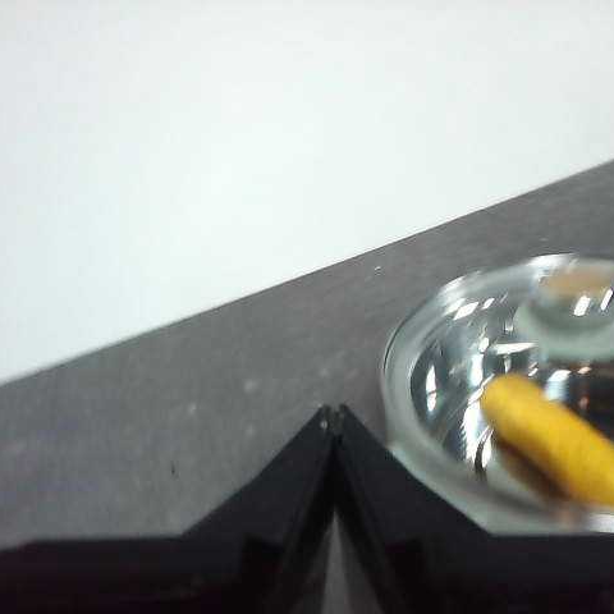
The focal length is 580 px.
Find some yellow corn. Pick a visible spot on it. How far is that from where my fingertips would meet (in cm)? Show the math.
Where the fingertips would meet: pixel (332, 425), depth ≈ 13.3 cm
Yellow corn: pixel (567, 448), depth ≈ 37.0 cm
Ahead = object depth - fingertip depth = 37.0 - 13.3 = 23.7 cm
Right of the fingertips ≈ 14.8 cm
Down from the fingertips ≈ 6.2 cm
Distance = √(ahead² + right² + down²) = √(23.7² + 14.8² + 6.2²) = 28.6 cm
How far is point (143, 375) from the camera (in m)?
0.694
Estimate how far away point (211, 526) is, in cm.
8.1
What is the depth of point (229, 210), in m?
0.744
